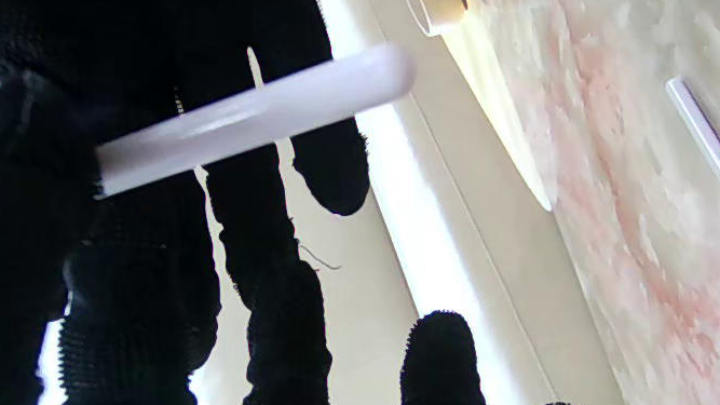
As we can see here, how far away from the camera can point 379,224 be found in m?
0.59

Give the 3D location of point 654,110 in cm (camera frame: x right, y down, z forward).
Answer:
(15.6, -4.7, 35.8)

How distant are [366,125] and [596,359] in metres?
0.31

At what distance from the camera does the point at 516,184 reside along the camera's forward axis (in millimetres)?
604

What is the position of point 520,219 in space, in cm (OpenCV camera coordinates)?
(14.5, 1.9, 58.4)

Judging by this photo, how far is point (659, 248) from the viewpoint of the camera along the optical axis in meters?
0.38

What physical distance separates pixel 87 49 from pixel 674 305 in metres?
0.36

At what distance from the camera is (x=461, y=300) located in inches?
21.33

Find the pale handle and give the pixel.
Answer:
[253,120]

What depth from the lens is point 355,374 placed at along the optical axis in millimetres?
523

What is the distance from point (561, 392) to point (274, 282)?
1.375ft

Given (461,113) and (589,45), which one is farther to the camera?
(461,113)

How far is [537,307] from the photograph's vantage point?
21.29 inches

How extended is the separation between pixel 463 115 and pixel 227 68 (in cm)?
50.6

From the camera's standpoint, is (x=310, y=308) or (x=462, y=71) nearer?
(x=310, y=308)

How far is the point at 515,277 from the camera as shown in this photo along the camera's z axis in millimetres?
554

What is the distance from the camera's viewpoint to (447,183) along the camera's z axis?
0.60 metres
